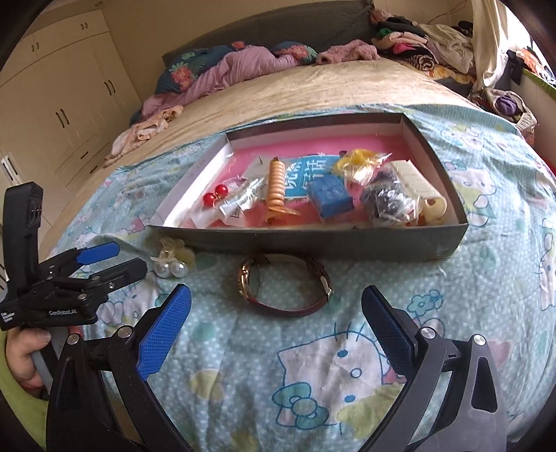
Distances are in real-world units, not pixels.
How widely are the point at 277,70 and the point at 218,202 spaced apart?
1.369 meters

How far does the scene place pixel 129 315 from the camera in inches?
7.22

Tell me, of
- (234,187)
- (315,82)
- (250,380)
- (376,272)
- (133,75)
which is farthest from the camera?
(133,75)

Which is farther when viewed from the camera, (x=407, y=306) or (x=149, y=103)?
(x=149, y=103)

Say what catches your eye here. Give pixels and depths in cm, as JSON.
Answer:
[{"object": "brown-strapped watch", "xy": [285, 289], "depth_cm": 16.9}, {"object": "orange spiral clip", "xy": [276, 188], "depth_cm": 20.9}, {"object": "small blue box", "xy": [330, 200], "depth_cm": 17.2}]

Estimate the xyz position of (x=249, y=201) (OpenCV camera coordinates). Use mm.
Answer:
(-27, -27, 216)

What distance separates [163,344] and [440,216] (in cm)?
18.8

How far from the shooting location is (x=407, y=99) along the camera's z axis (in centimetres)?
38.7

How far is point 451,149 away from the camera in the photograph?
21.1cm

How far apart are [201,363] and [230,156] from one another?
0.315 m

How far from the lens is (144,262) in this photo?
15.3 cm

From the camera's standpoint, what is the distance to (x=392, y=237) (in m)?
0.129

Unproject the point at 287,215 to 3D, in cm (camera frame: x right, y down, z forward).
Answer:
(1.1, -1.3, 20.9)

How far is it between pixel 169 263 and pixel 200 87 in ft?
4.868

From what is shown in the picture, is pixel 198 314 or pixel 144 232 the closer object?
pixel 198 314

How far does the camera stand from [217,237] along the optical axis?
177mm

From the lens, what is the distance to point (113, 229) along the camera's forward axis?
0.323 meters

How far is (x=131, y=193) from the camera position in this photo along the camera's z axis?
38.8 cm
